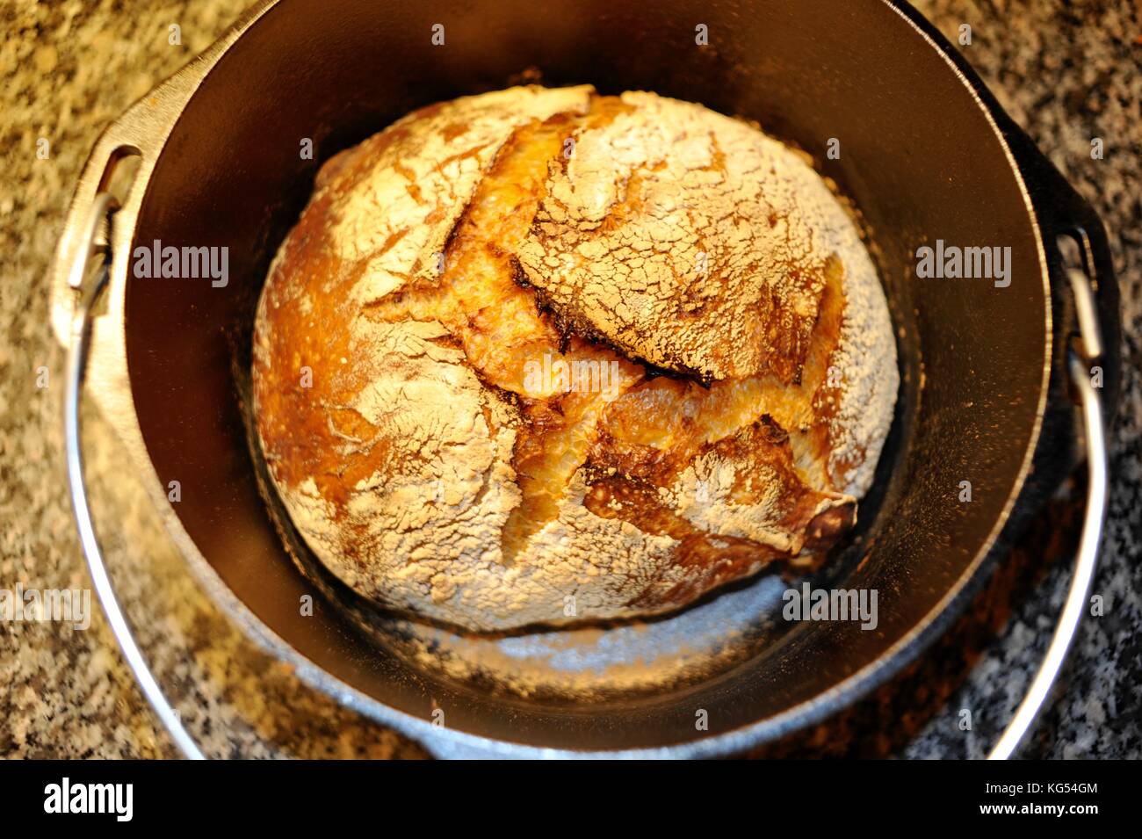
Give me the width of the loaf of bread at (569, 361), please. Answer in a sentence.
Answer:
Side to side, the width of the loaf of bread at (569, 361) is about 0.205 m.
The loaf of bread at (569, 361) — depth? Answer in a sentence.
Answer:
In camera coordinates, the loaf of bread at (569, 361) has a depth of 0.352 m.
